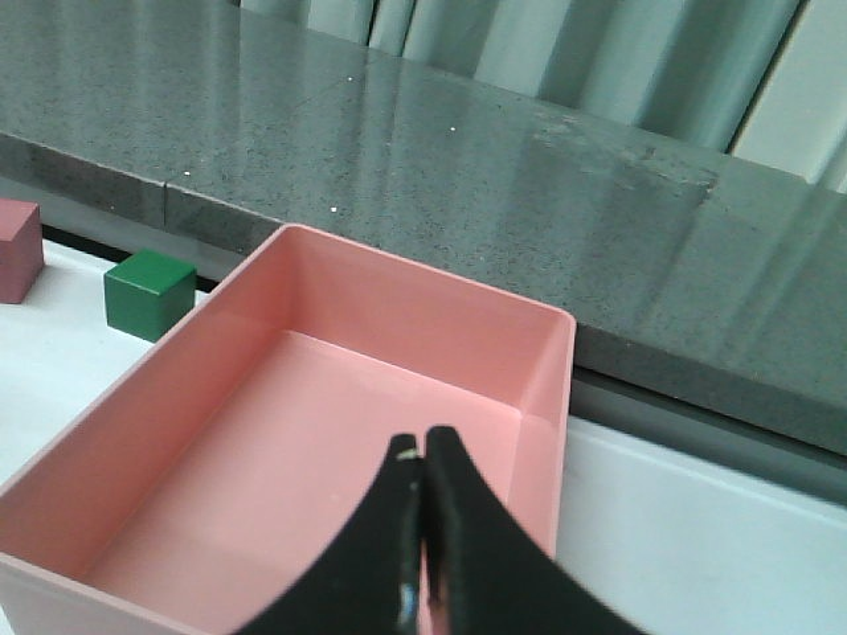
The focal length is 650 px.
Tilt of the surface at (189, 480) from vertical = 89°
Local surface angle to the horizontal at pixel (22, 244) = 89°
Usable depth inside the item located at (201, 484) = 93 mm
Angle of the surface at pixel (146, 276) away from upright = 88°
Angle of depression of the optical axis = 35°
